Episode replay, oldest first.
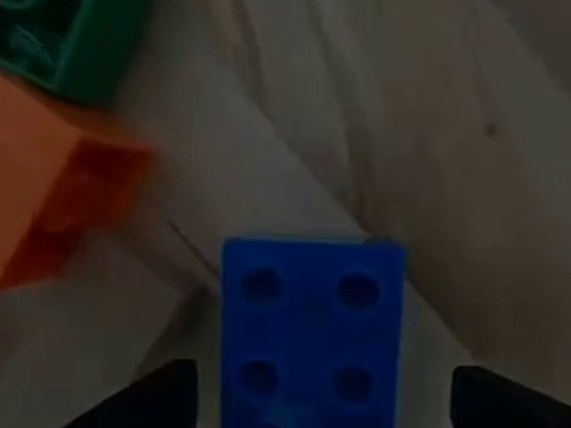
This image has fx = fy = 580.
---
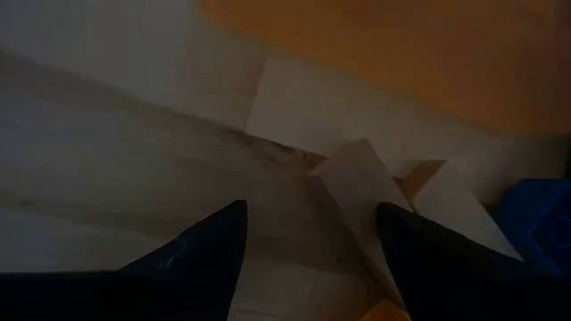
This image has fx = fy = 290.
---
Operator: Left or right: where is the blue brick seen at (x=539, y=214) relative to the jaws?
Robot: right
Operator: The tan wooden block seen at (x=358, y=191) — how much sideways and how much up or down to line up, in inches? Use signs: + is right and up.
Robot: (0.6, 0.3)
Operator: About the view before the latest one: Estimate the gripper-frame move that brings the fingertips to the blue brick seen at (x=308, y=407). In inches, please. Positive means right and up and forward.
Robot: (-0.2, -0.1, -0.2)
